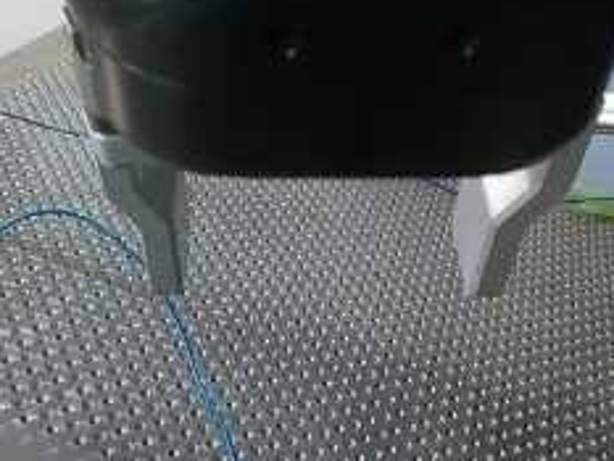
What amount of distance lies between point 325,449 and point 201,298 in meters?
0.175

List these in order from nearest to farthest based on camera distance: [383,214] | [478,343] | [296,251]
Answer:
[478,343] → [296,251] → [383,214]

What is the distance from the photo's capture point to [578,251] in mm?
906

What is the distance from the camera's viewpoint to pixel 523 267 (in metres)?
0.849

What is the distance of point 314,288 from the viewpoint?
73.0 cm

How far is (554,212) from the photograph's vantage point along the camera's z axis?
0.975m

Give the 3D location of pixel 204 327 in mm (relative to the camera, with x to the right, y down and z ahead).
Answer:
(-84, 80, 648)

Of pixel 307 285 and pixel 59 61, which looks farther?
pixel 59 61

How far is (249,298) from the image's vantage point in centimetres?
69.2

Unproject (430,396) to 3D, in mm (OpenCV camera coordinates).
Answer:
(99, 134, 649)

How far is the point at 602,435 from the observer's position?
66.2 centimetres

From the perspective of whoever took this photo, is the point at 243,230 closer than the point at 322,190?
Yes

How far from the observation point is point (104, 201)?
0.760 metres

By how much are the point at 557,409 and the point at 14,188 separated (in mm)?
520

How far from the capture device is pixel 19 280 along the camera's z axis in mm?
639

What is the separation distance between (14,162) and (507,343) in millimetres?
499

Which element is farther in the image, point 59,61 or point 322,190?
point 59,61

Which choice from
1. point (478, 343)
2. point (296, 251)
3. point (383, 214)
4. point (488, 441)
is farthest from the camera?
point (383, 214)

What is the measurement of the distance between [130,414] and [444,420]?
0.244 m

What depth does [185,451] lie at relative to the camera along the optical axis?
1.776 feet

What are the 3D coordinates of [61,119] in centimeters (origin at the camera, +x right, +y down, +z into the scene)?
(-26.8, -12.1, 86.5)

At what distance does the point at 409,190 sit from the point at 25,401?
522mm

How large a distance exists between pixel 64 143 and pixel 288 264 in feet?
0.908
